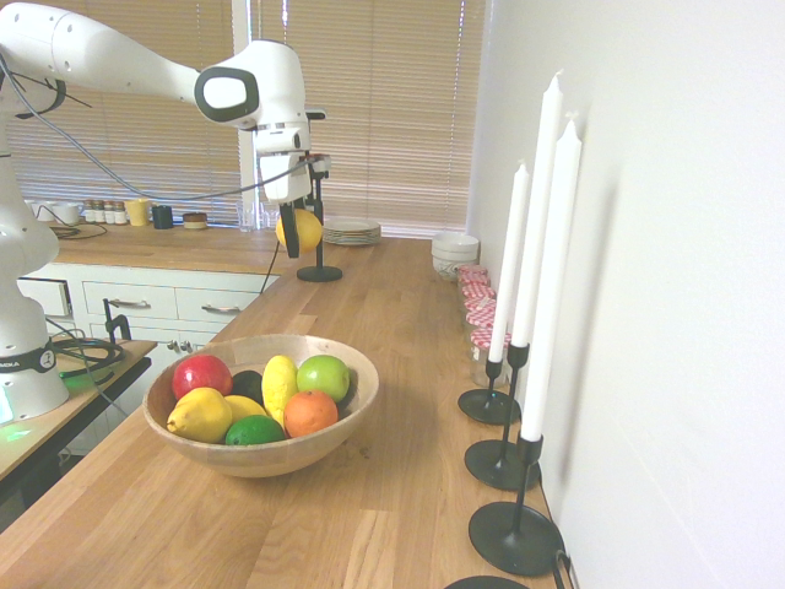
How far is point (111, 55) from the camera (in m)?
0.771
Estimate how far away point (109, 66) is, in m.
0.776
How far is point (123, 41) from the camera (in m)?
0.785
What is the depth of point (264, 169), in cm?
74.8
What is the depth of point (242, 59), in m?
0.765
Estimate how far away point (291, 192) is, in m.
0.776
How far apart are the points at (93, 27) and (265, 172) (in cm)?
35.9
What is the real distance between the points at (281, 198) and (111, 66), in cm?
35.7
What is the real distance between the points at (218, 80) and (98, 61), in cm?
19.9
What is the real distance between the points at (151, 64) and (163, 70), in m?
0.023
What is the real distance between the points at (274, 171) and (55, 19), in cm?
41.3
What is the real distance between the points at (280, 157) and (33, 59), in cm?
42.9
